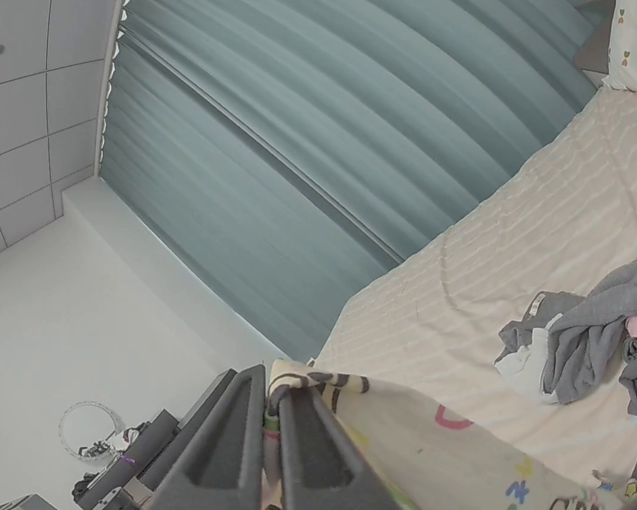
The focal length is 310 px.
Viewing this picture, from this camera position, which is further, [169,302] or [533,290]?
[169,302]

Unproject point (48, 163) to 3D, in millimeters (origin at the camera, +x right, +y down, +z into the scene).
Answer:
(-2348, -736, 2002)

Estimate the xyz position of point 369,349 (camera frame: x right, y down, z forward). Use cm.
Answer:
(19.8, 36.2, 120.6)

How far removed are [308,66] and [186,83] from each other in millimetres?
893

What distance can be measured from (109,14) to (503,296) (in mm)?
2730

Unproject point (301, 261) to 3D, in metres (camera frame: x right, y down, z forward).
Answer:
(-0.120, 0.046, 2.201)

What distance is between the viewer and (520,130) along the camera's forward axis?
3.979ft

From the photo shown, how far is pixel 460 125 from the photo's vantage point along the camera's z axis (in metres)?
1.312

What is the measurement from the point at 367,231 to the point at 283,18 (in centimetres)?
125.6

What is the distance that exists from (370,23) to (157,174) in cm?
202.0

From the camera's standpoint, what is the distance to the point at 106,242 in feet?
8.222

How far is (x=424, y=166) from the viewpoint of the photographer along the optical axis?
4.885 feet

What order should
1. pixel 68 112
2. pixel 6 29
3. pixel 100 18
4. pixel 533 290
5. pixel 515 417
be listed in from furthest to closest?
1. pixel 68 112
2. pixel 100 18
3. pixel 6 29
4. pixel 533 290
5. pixel 515 417

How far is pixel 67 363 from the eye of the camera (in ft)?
6.995

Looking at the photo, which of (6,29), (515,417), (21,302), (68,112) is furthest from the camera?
(21,302)

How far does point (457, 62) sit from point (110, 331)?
3.253 meters

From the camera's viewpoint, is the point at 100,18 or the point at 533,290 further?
the point at 100,18

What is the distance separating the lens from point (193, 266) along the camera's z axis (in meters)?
2.827

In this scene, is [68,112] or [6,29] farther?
[68,112]

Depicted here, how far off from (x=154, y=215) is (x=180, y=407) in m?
1.811

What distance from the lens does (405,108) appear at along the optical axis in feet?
4.460

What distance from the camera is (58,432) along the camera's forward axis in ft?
6.078

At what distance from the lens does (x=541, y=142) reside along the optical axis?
120.2 centimetres
